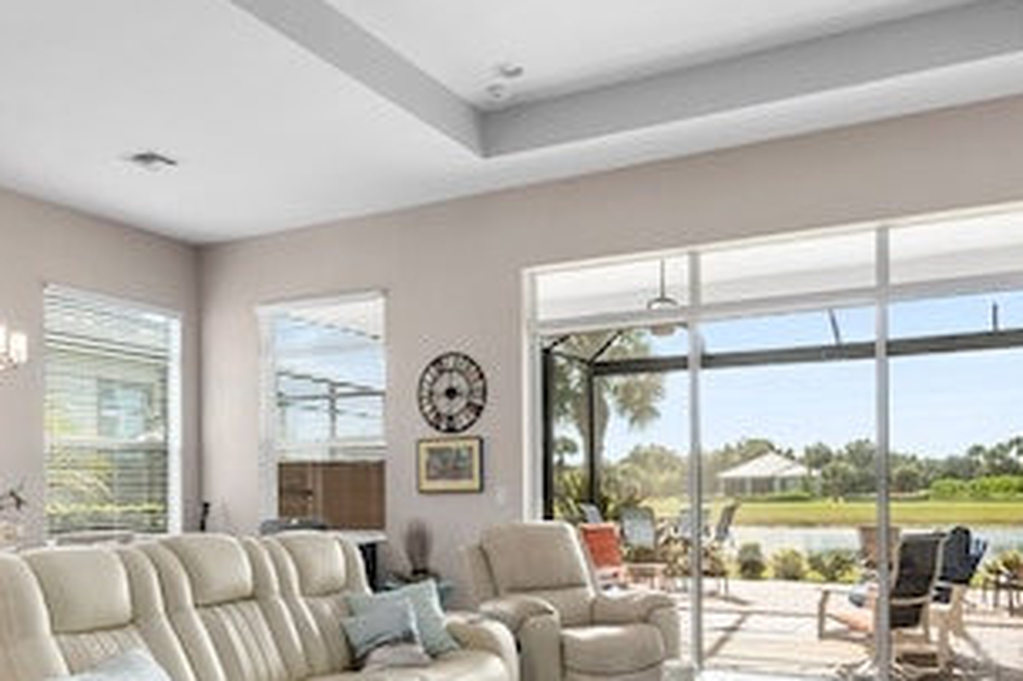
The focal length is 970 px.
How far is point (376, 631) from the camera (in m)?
3.945
